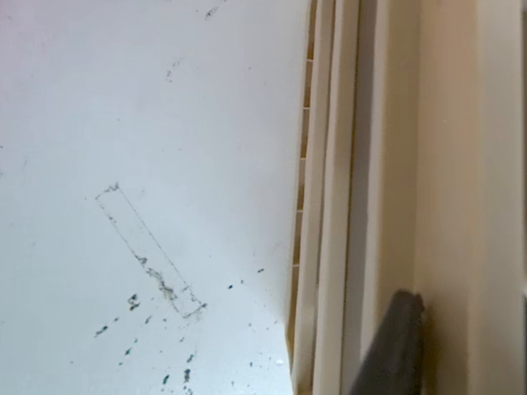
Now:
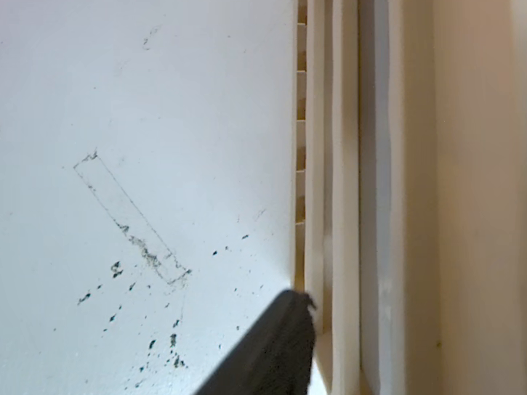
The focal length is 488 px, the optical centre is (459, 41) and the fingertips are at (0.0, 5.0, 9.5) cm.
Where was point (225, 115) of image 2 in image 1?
[242, 148]
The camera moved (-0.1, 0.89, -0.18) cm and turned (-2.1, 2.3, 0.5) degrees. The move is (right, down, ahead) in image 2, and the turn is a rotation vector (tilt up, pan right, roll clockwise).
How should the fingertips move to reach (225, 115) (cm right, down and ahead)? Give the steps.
Match in image 1: (242, 148)
Lens distortion: small, but non-square pixels can throw off triangulation
Depth by eye ≈ 30.6 cm
Right of the camera ≈ -14.7 cm
Down from the camera ≈ 4.4 cm
Offset = (right, down, depth) - fingertips = (-14.7, 4.4, 30.6) - (0.0, 5.0, 9.5) = (-14.7, -0.6, 21.1) cm
Would the fingertips close on that exact spot? no
